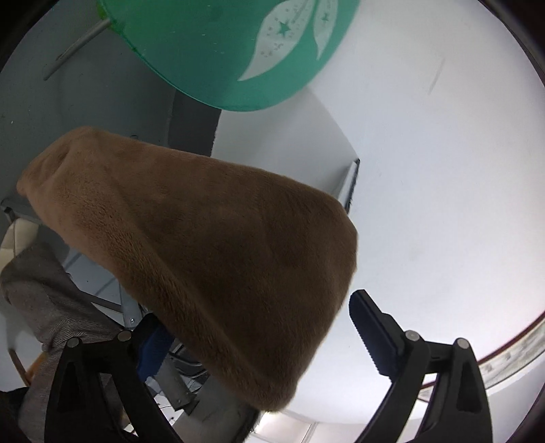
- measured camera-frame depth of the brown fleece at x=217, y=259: 4 inches
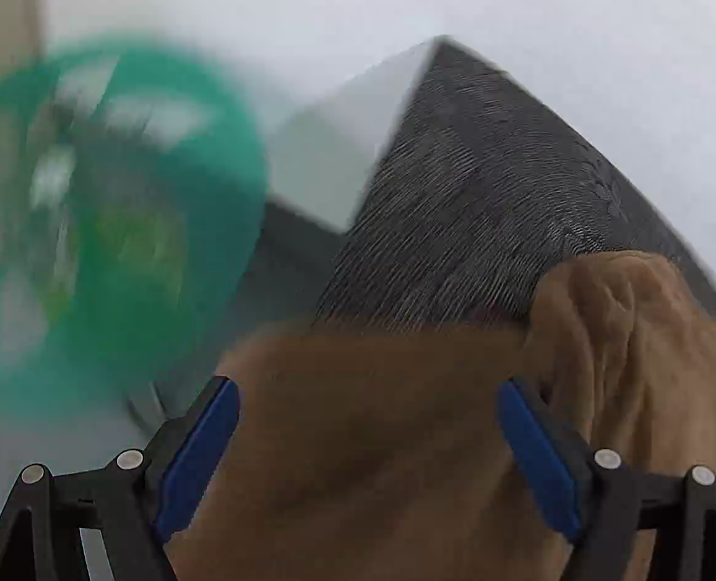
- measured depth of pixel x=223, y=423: 4 inches
